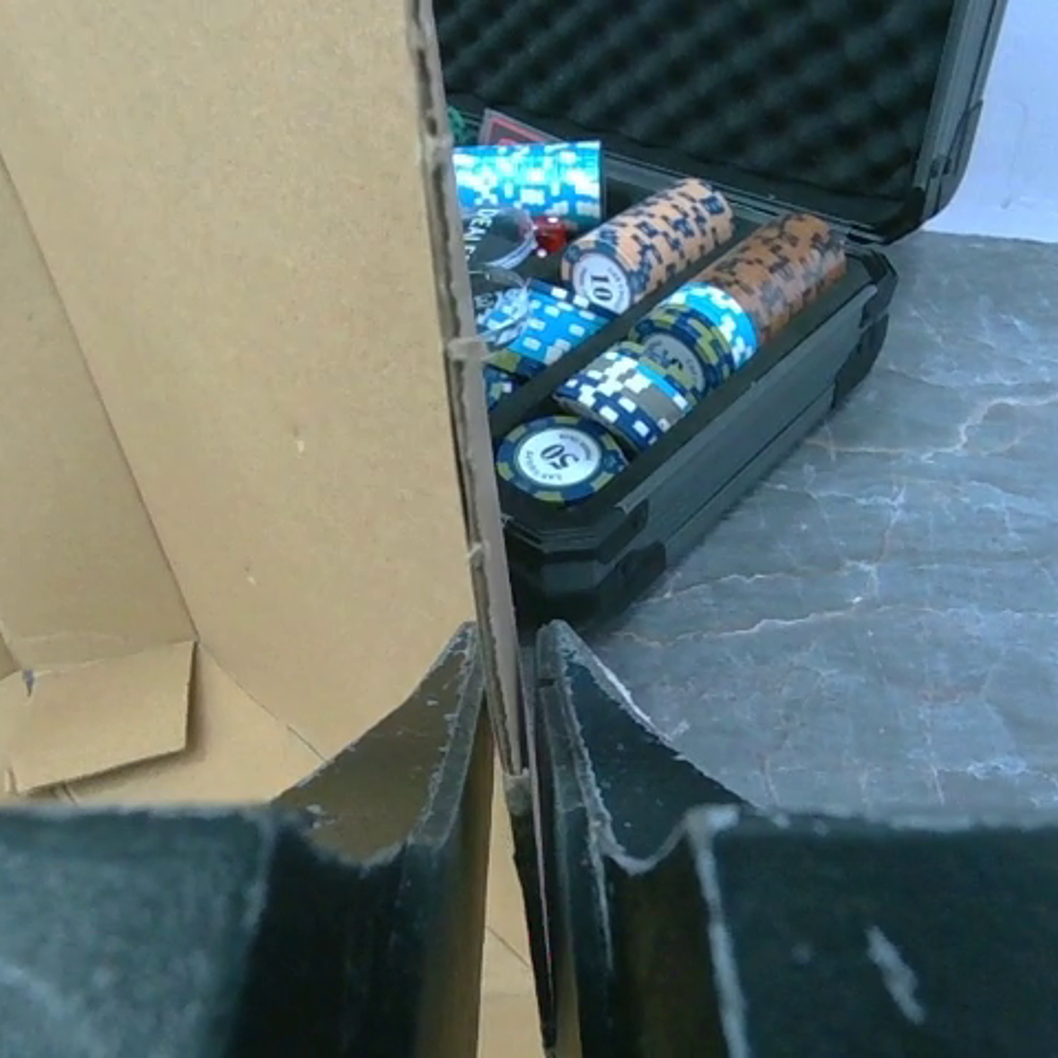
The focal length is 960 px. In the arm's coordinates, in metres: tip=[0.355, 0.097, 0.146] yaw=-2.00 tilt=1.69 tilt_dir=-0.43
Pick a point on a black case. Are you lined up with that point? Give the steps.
Black case: pixel (803, 100)
Spot straight below the gripper: (511, 639)
Error right in the picture ≈ 0.113 m
Error up in the picture ≈ 0.304 m
Picture right, in the arm's axes = (cos(yaw), sin(yaw)) = (cos(-2.00), sin(-2.00)) = (-0.416, -0.909)
Picture up, in the arm's axes = (-sin(yaw), cos(yaw)) = (0.909, -0.416)
Move = error right * picture right + error up * picture up = 0.113 * (-0.416, -0.909) + 0.304 * (0.909, -0.416) = (0.229, -0.229) m
Target = tip + move = (0.355, 0.097) + (0.229, -0.229) = (0.584, -0.132) m
Length of the move = sqrt(0.229^2 + (-0.229)^2) = 0.324 m
Lined up (within 0.02 m)? 0.324 >= 0.02, so no
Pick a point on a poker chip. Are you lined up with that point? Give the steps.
Poker chip: pixel (563, 461)
Spot straight below the gripper: (511, 639)
Error right in the picture ≈ 0.008 m
Error up in the picture ≈ 0.139 m
Picture right, in the arm's axes = (cos(yaw), sin(yaw)) = (cos(-2.00), sin(-2.00)) = (-0.416, -0.909)
Picture up, in the arm's axes = (-sin(yaw), cos(yaw)) = (0.909, -0.416)
Move = error right * picture right + error up * picture up = 0.008 * (-0.416, -0.909) + 0.139 * (0.909, -0.416) = (0.123, -0.065) m
Target = tip + move = (0.355, 0.097) + (0.123, -0.065) = (0.478, 0.032) m
Length of the move = sqrt(0.123^2 + (-0.065)^2) = 0.139 m
Lined up (within 0.02 m)? 0.139 >= 0.02, so no
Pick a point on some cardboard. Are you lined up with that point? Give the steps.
Cardboard: pixel (36, 527)
Spot straight below the gripper: (511, 639)
Error right in the picture ≈ -0.147 m
Error up in the picture ≈ 0.104 m
Picture right, in the arm's axes = (cos(yaw), sin(yaw)) = (cos(-2.00), sin(-2.00)) = (-0.416, -0.909)
Picture up, in the arm's axes = (-sin(yaw), cos(yaw)) = (0.909, -0.416)
Move = error right * picture right + error up * picture up = -0.147 * (-0.416, -0.909) + 0.104 * (0.909, -0.416) = (0.156, 0.090) m
Target = tip + move = (0.355, 0.097) + (0.156, 0.090) = (0.511, 0.187) m
Length of the move = sqrt(0.156^2 + 0.090^2) = 0.180 m
Lined up (within 0.02 m)? 0.180 >= 0.02, so no
